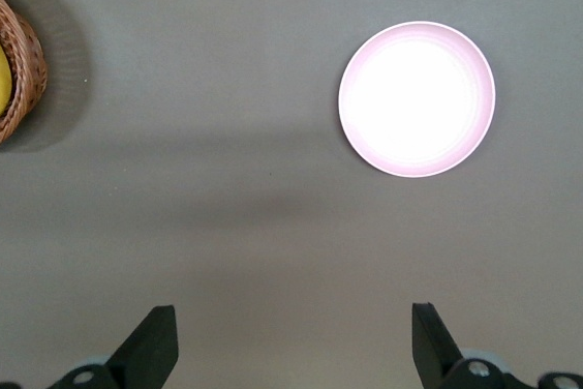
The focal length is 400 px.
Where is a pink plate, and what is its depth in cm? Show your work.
Pixel: (418, 88)
Edge pixels: (339, 99), (494, 99)
Apparent size = 494 - 339 = 155 px
Actual size ~ 19.6 cm
Depth = focal length * actual size / apparent size = 400 * 19.6 / 155 = 50.6 cm
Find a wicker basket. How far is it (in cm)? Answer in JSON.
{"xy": [19, 39], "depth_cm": 47.6}
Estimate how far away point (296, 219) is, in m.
0.575
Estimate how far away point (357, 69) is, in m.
0.510
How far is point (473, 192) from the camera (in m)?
0.548
